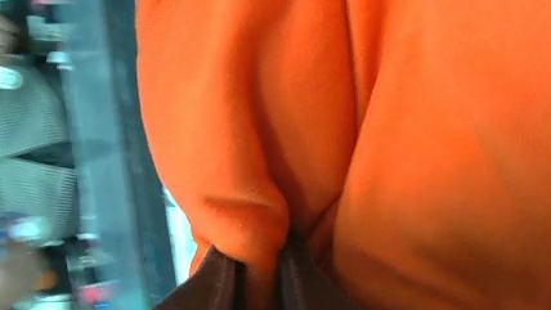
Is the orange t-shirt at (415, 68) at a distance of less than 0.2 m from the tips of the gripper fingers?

yes

